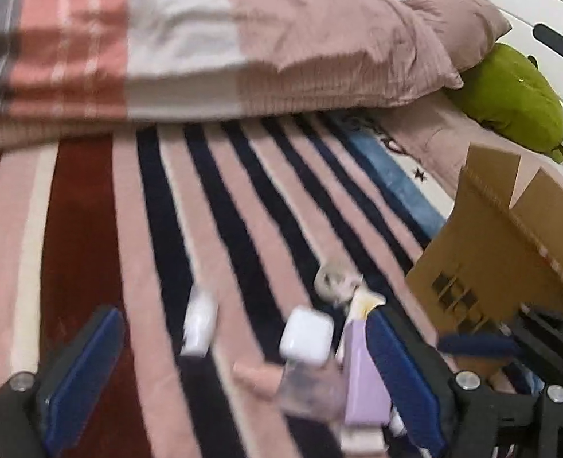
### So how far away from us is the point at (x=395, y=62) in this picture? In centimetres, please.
Approximately 57.6 centimetres

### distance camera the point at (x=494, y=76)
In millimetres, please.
Approximately 656 millimetres

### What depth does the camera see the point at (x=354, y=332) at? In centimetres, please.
Approximately 27.4 centimetres

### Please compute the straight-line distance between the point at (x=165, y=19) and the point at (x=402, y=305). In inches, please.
Approximately 18.6 inches

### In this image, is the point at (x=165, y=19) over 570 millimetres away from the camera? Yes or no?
No

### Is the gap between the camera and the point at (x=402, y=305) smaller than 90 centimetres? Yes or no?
Yes

